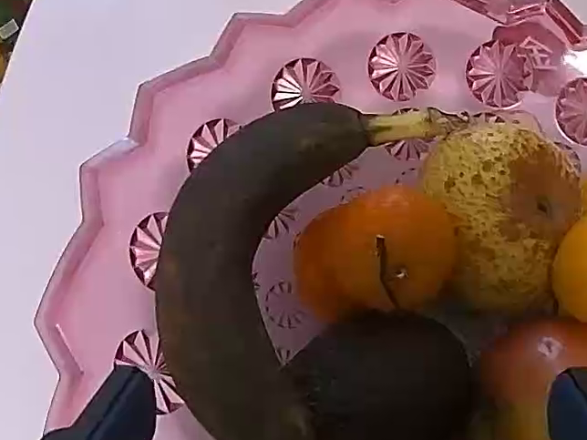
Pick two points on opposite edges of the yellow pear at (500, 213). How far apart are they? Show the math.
Physical size ~ 6.8 cm
Edge pixels: (495, 121), (507, 312)
Size in pixels = sqrt((507 - 495)**2 + (312 - 121)**2) = 191 px
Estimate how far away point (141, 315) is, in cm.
18.2
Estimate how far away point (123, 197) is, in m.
0.19
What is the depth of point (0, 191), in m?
0.25
